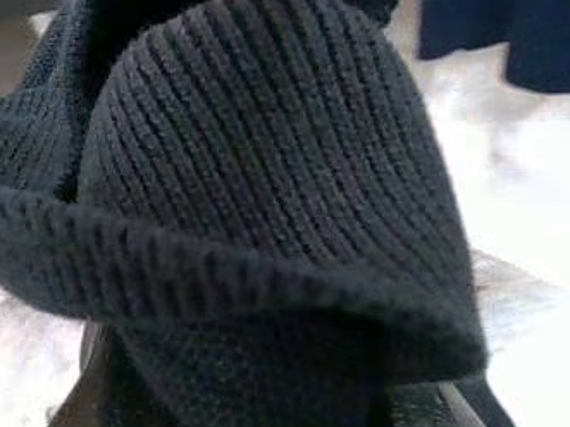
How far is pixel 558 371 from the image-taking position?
826mm

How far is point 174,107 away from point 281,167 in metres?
0.010

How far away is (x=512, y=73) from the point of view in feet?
3.309

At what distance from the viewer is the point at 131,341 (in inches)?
2.39

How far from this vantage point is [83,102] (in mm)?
72

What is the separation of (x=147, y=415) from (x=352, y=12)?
39 millimetres

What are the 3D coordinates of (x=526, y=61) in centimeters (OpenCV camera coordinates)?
(31.8, -20.2, 98.0)

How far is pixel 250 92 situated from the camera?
5.8cm

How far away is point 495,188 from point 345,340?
3.211ft

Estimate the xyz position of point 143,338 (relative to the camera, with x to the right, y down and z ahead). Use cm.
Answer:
(-1.2, 1.1, 6.0)

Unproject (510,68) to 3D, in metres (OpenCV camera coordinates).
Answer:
(0.307, -0.199, 1.009)

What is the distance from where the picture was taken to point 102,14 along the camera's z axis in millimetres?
70

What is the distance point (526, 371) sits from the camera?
0.831 m

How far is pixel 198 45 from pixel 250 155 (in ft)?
0.033

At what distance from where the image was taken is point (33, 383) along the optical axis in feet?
2.943

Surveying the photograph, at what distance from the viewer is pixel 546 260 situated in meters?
0.917
